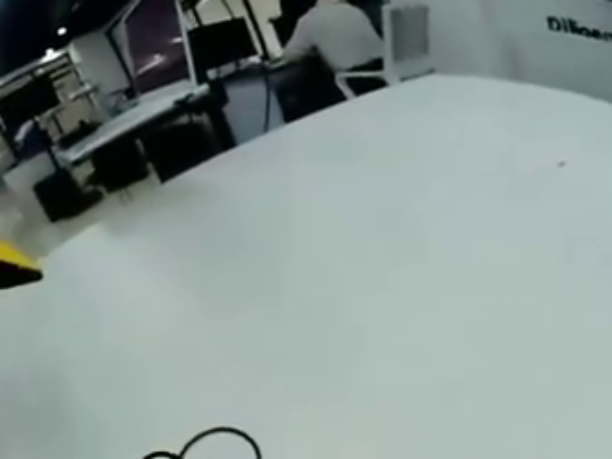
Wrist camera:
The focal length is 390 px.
| the surface at (279,164) depth estimate (mm) | 520 |
| the surface at (258,216) farther than the surface at (329,428) by (mm) | 220 |
| the surface at (196,448) camera distance (mm) | 165 |
| the surface at (294,233) or the surface at (452,380) in front | surface at (452,380) |
| the surface at (299,325) depth (mm) | 238 |
